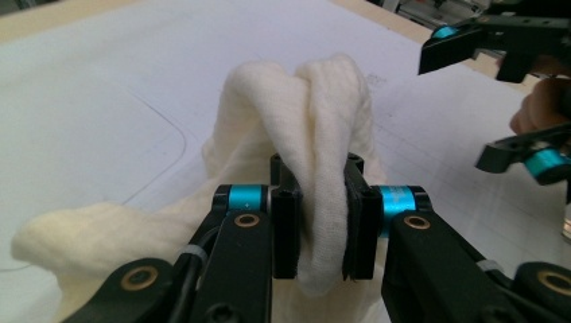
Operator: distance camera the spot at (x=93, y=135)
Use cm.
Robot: 23.0
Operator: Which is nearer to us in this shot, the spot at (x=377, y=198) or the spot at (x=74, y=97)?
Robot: spot at (x=377, y=198)
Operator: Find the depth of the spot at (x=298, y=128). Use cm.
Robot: 9.4
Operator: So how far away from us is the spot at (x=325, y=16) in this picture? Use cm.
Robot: 42.6
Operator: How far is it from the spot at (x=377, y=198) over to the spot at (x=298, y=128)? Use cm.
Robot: 3.4
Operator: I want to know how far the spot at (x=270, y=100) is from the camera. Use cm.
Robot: 9.9
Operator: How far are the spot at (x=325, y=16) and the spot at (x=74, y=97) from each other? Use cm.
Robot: 33.7
